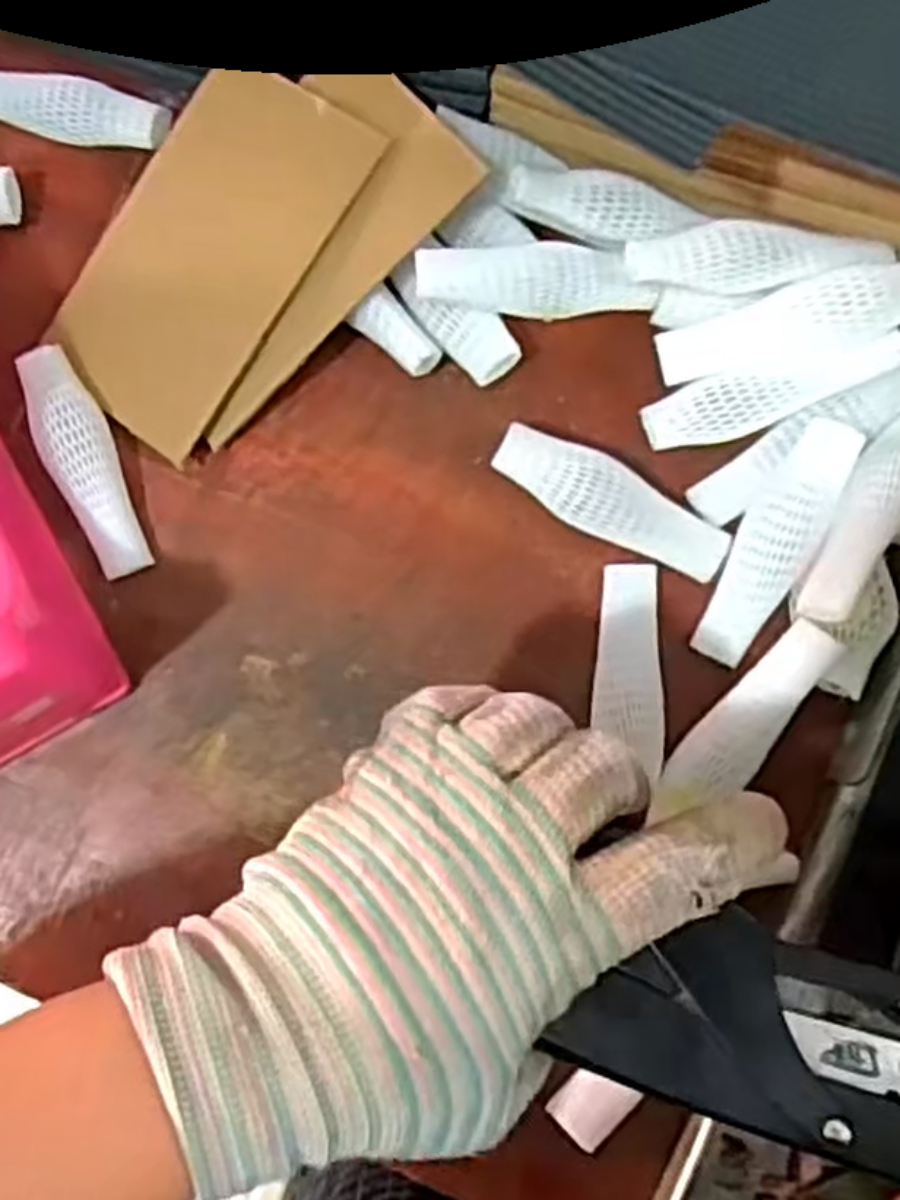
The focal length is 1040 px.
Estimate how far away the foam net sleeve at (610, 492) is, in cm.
37.7
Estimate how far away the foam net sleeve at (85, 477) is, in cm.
39.1
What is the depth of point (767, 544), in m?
0.355
